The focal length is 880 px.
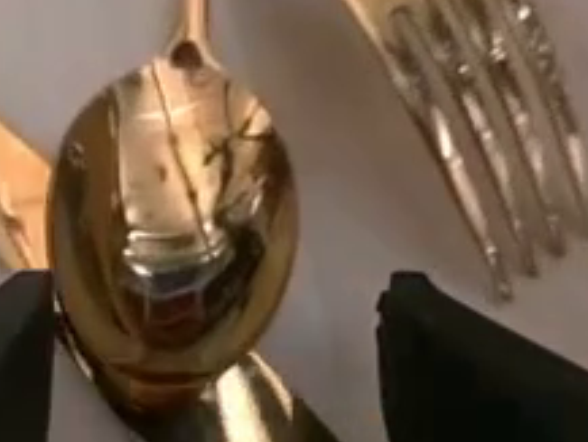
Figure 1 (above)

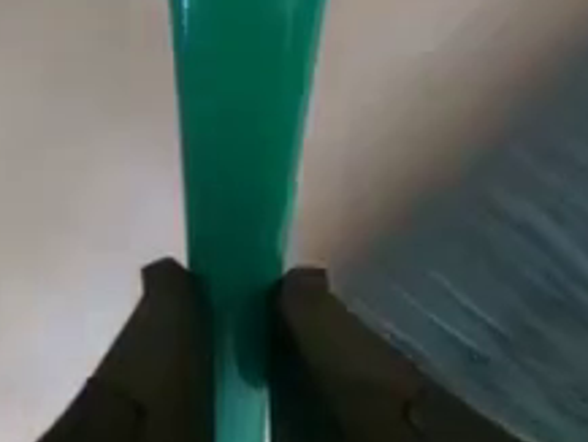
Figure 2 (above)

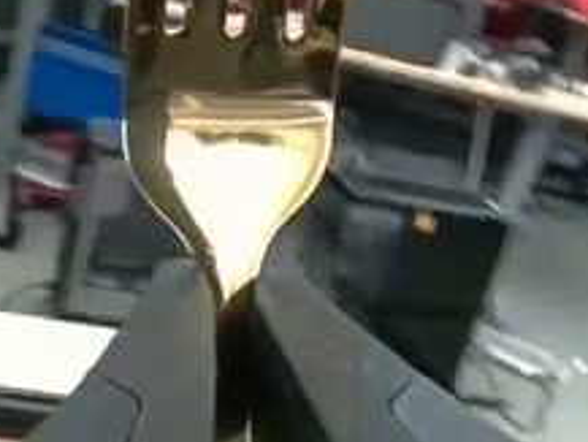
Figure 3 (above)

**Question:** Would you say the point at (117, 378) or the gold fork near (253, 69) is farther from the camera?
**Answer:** the gold fork near (253, 69)

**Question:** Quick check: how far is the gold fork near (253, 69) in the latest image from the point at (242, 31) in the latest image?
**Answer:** 0.5 centimetres

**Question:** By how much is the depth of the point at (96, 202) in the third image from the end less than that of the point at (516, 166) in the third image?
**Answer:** 319.5 centimetres

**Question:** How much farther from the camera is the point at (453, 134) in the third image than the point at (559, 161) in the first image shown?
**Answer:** 324.0 centimetres

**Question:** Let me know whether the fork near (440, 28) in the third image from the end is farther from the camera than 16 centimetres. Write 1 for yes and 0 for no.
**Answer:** 0

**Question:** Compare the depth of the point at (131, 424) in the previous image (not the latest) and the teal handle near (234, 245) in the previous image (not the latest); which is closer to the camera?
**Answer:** the point at (131, 424) in the previous image (not the latest)

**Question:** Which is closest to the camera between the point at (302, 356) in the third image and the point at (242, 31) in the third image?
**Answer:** the point at (302, 356) in the third image

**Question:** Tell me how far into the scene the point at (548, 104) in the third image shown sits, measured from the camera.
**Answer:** 289.7 centimetres

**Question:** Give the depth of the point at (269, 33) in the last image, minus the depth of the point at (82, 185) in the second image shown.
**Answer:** -5.3 centimetres

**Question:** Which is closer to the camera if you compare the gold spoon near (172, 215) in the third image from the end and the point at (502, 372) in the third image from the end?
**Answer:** the point at (502, 372) in the third image from the end

